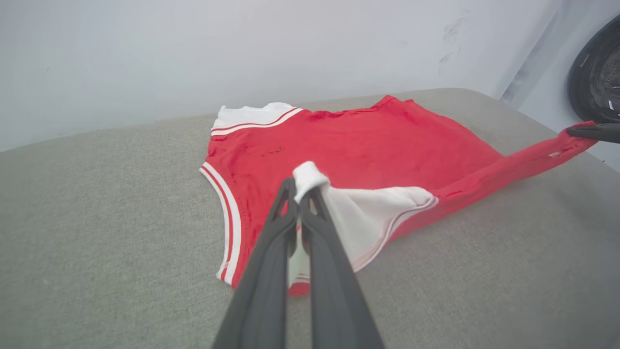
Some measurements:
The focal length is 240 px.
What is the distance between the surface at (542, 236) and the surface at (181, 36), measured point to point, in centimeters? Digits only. 68.2
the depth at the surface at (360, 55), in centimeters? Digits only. 65.7
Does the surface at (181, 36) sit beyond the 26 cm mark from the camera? Yes.
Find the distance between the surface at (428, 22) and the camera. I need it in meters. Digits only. 0.670
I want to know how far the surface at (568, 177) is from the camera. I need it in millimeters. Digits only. 375
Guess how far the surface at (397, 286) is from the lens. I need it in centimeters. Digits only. 22.1
